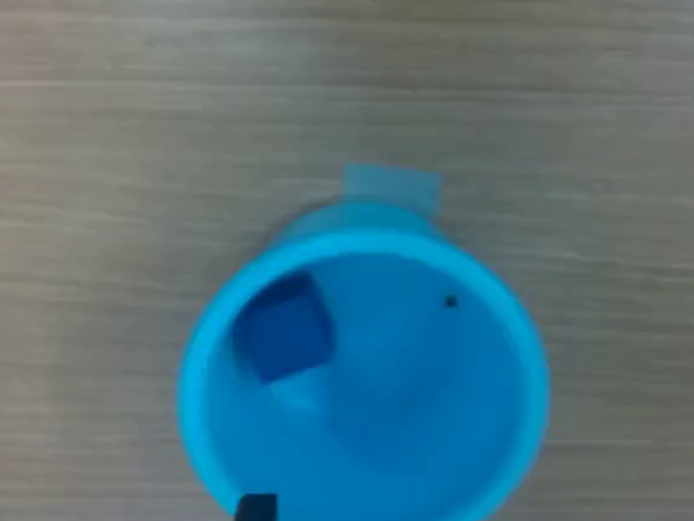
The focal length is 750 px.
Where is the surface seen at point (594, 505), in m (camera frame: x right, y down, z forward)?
(0.097, 0.097, 0.301)

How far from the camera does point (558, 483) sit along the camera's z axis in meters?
0.30

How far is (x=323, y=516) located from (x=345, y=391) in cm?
6.0

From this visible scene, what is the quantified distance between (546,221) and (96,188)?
0.16 meters

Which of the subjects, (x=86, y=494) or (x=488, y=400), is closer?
(x=488, y=400)

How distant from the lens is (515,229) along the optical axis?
266mm

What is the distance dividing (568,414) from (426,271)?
83mm

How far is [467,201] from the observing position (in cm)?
26.3

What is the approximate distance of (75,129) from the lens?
0.829 ft

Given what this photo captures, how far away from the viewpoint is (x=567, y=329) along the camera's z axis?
0.28 metres

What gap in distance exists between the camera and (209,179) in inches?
10.18

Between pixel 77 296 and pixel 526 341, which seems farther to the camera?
pixel 77 296

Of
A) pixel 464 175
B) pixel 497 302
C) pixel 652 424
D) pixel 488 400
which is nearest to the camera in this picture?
pixel 497 302

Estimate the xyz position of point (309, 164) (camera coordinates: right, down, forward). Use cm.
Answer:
(-1.3, -3.3, 25.8)

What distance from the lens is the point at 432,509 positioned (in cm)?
22.0

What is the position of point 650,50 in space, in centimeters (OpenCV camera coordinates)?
(9.9, -6.9, 24.9)

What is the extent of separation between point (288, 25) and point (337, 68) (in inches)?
0.82

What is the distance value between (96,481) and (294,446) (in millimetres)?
94

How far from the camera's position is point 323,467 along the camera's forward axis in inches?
9.68

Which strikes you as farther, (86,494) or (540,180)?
(86,494)

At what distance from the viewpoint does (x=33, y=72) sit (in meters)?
0.25

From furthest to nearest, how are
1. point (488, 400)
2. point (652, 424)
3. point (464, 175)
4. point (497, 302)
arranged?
point (652, 424) > point (464, 175) > point (488, 400) > point (497, 302)

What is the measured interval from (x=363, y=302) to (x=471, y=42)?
3.75 inches
